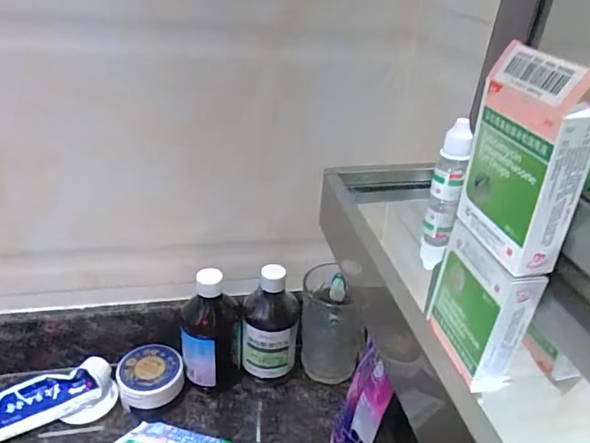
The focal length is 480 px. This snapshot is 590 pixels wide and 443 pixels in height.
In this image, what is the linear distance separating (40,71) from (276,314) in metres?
0.316

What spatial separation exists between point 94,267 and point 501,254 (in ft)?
1.343

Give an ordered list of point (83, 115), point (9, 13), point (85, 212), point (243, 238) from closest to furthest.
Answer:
point (9, 13) → point (83, 115) → point (85, 212) → point (243, 238)

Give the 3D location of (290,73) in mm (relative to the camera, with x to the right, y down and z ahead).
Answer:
(-5, -159, 517)

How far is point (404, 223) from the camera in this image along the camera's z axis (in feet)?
1.847

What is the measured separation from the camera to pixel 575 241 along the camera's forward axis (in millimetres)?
257

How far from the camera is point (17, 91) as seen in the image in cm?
41.5

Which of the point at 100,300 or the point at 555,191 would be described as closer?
the point at 555,191

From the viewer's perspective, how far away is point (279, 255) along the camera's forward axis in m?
0.558

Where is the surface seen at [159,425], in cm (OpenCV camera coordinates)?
(-13.4, 20.1, 47.5)

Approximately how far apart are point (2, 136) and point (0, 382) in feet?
0.898

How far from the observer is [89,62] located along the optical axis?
39.5 centimetres

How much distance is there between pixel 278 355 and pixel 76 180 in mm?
275

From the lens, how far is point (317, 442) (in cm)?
49.3

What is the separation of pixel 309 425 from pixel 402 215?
0.829 ft

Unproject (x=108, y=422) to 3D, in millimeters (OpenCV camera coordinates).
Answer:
(-193, 208, 497)

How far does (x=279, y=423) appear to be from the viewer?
1.682ft

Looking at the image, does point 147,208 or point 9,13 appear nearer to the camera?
point 9,13

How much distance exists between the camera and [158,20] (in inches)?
15.97

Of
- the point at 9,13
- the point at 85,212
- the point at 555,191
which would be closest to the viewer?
the point at 555,191

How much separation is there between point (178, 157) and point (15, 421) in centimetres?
30.9

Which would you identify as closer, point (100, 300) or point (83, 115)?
point (83, 115)

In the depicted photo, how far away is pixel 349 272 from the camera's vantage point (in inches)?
20.28
